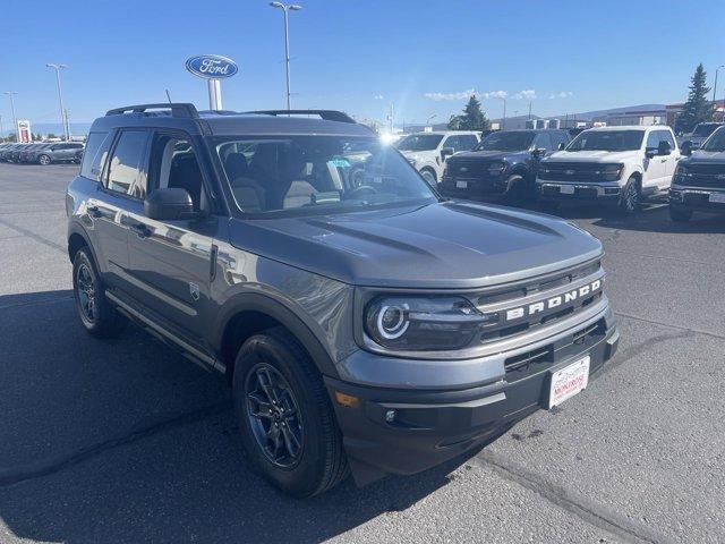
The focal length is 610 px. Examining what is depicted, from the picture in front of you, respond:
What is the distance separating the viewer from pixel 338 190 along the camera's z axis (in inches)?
157

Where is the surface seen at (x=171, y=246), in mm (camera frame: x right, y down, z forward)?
(-1197, -160, 3846)

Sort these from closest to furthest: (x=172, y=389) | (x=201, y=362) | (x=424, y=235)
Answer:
(x=424, y=235) < (x=201, y=362) < (x=172, y=389)

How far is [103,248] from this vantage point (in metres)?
4.98

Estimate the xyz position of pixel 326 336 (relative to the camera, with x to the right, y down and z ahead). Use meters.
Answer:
(-0.16, 0.28, 2.70)

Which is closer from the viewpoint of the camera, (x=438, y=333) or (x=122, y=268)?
(x=438, y=333)

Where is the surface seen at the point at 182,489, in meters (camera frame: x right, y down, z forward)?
(-0.95, 1.14, 3.23)

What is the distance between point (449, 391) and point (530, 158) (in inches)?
533

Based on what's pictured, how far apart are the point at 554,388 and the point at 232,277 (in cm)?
172

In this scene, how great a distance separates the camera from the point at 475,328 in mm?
2658

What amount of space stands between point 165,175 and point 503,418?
2752 mm

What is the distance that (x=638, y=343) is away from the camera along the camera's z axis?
5242 mm

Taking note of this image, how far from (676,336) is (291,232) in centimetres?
397

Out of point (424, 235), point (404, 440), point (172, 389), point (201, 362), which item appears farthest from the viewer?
point (172, 389)

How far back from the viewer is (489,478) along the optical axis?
330 centimetres

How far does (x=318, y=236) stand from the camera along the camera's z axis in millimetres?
3070

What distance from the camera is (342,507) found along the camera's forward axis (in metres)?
3.08

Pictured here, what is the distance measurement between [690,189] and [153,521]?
1138 centimetres

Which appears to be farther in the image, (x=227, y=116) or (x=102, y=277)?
(x=102, y=277)

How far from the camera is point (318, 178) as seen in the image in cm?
394

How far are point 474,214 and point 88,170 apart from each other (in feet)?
11.9

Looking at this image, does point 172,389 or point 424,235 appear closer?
point 424,235

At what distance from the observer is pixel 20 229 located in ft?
40.6
